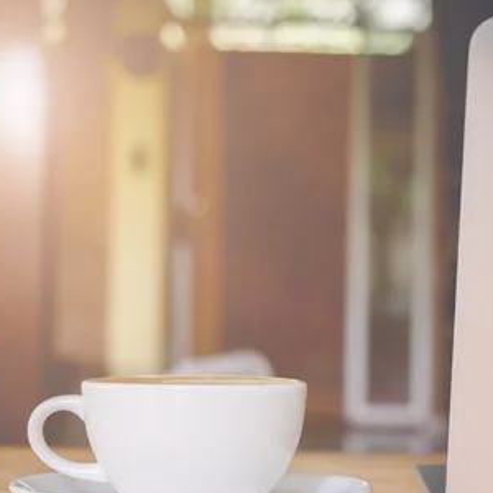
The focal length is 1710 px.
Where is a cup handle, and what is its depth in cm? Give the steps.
Location: (43, 444)
Opposite edges: (41, 403), (79, 479)
Size in the image = sqrt((79 - 41)^2 + (479 - 403)^2) = 85 px
Physical size ≈ 3.8 cm
Depth = focal length * physical size / size in the image = 1710 * 3.8 / 85 = 76.4 cm
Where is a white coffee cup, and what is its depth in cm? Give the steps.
Location: (183, 436)
Opposite edges: (28, 436), (298, 436)
Size in the image = 298 - 28 = 270 px
Physical size ≈ 11.4 cm
Depth = focal length * physical size / size in the image = 1710 * 11.4 / 270 = 72.2 cm
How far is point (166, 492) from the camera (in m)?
0.725
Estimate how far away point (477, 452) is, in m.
0.709
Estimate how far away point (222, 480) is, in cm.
72.4
